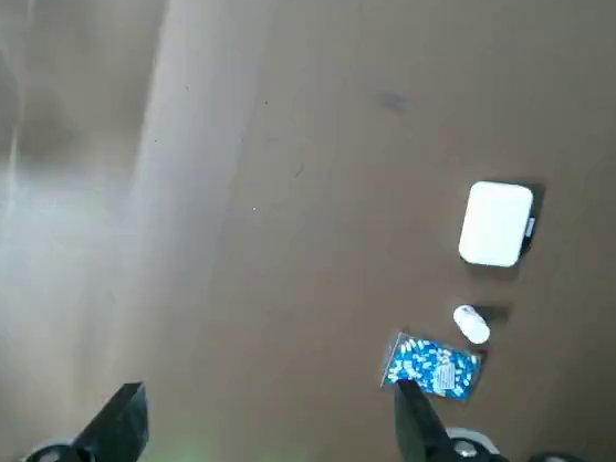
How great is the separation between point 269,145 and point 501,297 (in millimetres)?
396

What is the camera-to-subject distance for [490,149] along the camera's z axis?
56.7 cm

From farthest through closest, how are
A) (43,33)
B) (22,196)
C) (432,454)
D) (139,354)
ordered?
(139,354) > (22,196) > (43,33) > (432,454)

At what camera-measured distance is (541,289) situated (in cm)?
62.0

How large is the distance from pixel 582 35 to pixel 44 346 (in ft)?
2.81

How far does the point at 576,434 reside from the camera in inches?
27.03

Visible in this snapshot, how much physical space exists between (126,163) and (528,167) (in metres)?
0.54

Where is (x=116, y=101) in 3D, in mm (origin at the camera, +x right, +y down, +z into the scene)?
(-247, -168, 546)

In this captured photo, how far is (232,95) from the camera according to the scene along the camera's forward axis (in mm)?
546

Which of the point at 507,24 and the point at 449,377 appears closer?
the point at 507,24

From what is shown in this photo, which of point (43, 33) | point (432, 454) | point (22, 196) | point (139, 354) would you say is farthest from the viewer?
point (139, 354)

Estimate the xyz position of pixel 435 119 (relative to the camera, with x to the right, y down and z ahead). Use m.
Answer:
(0.164, -0.143, 0.557)

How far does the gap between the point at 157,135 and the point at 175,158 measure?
0.121 feet

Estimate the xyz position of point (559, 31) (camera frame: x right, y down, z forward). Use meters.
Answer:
(0.307, -0.245, 0.530)

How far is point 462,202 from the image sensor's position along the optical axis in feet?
1.92

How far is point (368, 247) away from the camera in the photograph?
602 mm

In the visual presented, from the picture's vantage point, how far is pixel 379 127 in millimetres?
559

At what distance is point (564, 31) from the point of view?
53.0 cm

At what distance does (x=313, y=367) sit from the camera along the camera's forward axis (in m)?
0.65

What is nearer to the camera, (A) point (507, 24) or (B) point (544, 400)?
(A) point (507, 24)

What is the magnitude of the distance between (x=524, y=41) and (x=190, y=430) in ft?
2.41

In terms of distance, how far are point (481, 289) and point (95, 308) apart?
0.57m
